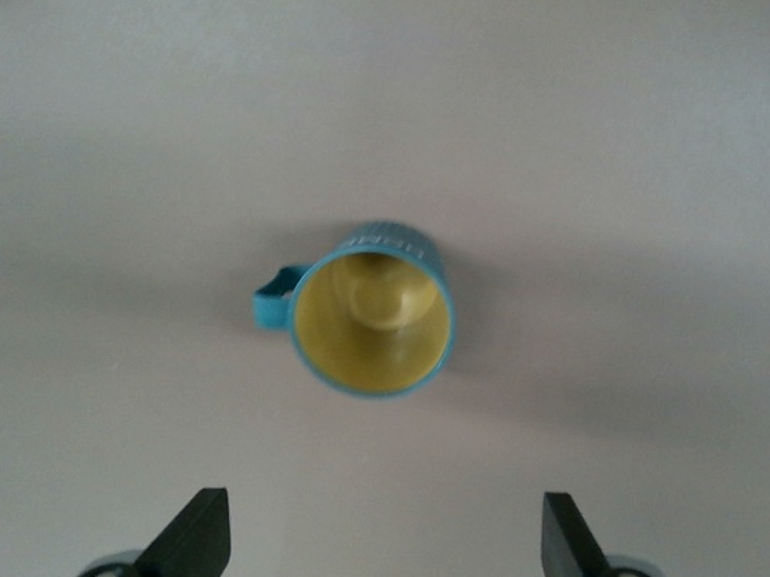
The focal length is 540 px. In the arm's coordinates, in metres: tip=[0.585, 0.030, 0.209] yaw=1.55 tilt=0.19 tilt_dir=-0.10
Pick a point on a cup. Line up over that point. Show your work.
Cup: at (369, 316)
Where the gripper would land: (410, 306)
Gap right in the picture ≈ -0.028 m
Gap up in the picture ≈ -0.008 m
Picture right, in the arm's axes = (cos(yaw), sin(yaw)) = (cos(1.55), sin(1.55)) = (0.021, 1.000)
Picture up, in the arm's axes = (-sin(yaw), cos(yaw)) = (-1.000, 0.021)
Move = gap right × picture right + gap up × picture up = -0.028 × (0.021, 1.000) + (-0.008) × (-1.000, 0.021) = (0.007, -0.028) m
Goal = tip + move = (0.585, 0.030) + (0.007, -0.028) = (0.592, 0.002) m
Distance to move = √(0.007² + (-0.028)²) = 0.029 m
Lined up already (within 0.02 m)? 0.029 ≥ 0.02, so no
